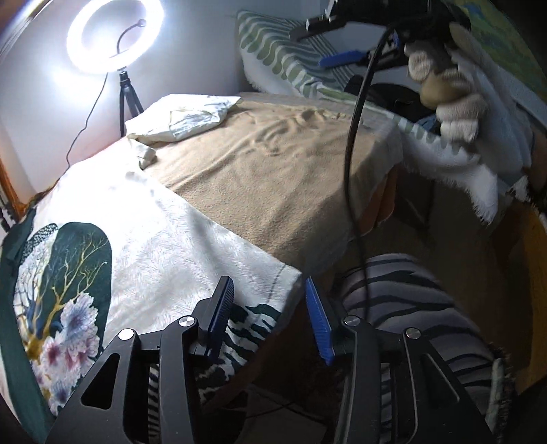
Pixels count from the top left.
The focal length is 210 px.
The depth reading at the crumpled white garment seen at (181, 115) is 358 millimetres.
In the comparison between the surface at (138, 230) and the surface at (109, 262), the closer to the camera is the surface at (109, 262).
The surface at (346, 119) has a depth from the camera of 367 millimetres.
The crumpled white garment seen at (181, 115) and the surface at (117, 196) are 233 millimetres apart.
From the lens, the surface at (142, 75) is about 431 millimetres away.
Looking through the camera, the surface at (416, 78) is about 116 millimetres away.
